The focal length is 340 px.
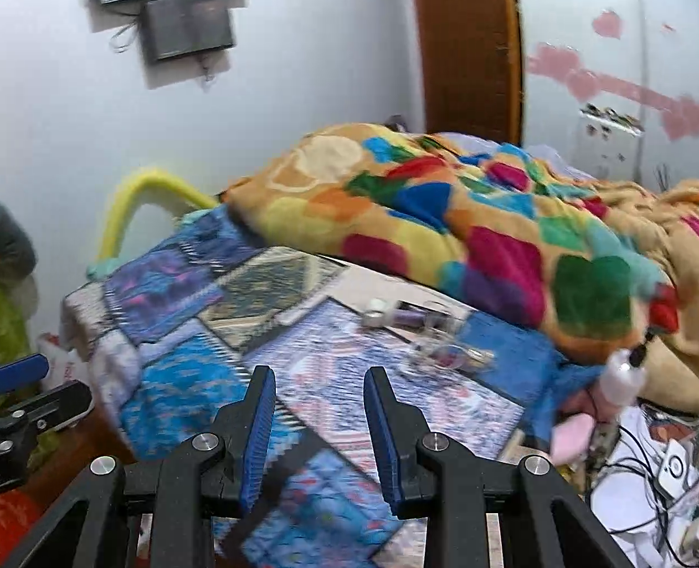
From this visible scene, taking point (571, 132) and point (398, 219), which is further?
point (571, 132)

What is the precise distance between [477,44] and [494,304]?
101.61 inches

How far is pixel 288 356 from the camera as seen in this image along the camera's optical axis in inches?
17.17

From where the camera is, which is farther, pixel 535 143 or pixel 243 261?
pixel 535 143

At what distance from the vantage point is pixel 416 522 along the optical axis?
25.5 cm

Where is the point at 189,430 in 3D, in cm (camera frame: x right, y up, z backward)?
(-20.8, -19.4, -38.6)

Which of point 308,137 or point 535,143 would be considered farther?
point 535,143

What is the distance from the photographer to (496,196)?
24.27 inches

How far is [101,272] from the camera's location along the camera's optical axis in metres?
0.949

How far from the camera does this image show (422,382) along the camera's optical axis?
15.19 inches

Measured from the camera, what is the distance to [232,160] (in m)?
1.486

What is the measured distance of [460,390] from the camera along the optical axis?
0.369 meters

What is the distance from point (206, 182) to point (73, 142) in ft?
2.142

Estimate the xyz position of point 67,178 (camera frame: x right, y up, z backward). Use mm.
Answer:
(-993, 393, -871)

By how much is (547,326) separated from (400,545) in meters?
0.363

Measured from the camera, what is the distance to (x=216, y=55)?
119.3cm

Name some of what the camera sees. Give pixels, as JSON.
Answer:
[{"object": "white bottle", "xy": [622, 376]}]

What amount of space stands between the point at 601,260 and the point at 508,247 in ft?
0.534
